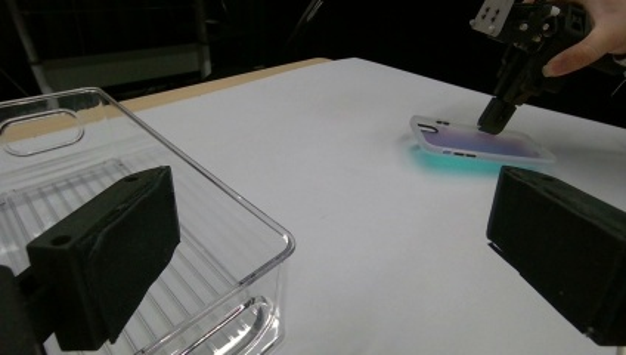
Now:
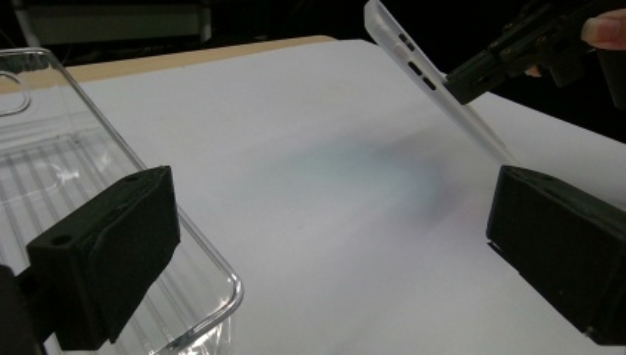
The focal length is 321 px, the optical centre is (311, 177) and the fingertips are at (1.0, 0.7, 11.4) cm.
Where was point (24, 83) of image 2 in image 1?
[80, 118]
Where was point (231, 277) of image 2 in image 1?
[283, 235]
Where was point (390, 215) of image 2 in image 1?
[403, 204]
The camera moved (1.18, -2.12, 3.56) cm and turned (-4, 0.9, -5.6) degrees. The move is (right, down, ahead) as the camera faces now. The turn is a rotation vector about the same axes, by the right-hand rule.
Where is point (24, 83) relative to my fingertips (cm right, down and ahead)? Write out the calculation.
In image 1: (80, 118)
Lens distortion: small
Without the rotation = (80, 118) rotated by (4, -0.9, 5.6) degrees = (76, 70)
Parallax in x = 76 - 24 = 52 px
Pixels from centre = 76 - 311 = -235 px
Depth = (focal length × move right - pixels from centre × move ahead) / parallax = (321 × 1.18 - (-235) × 3.56) / 52 = (378.78 - (-836.6)) / 52 = 1215.38 / 52 = 23.4 cm
Right of the camera ≈ -21.2 cm
Down from the camera ≈ -6.9 cm
Offset = (right, down, depth) - fingertips = (-21.2, -6.9, 23.4) - (1.0, 0.7, 11.4) = (-22.2, -7.6, 12.0) cm
Is that point where the fingertips would close? no
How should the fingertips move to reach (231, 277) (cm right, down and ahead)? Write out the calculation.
In image 1: (283, 235)
Lens distortion: small
Without the rotation = (283, 235) rotated by (4, -0.9, 5.6) degrees = (274, 209)
Parallax in y = 209 - 277 = -68 px
Pixels from centre = 209 - 177 = 32 px
Depth = (focal length × move down - pixels from centre × move ahead) / parallax = (321 × (-2.12) - 32 × 3.56) / (-68) = (-680.52 - 113.92) / (-68) = -794.44 / (-68) = 11.7 cm
Right of the camera = (x - centre x) × depth / focal length = (231 - 311) × 11.7 / 321 = -2.9 cm
Down from the camera = (y - centre y) × depth / focal length = (277 - 177) × 11.7 / 321 = 3.6 cm
Offset = (right, down, depth) - fingertips = (-2.9, 3.6, 11.7) - (1.0, 0.7, 11.4) = (-3.9, 2.9, 0.3) cm
Is that point where the fingertips would close? no
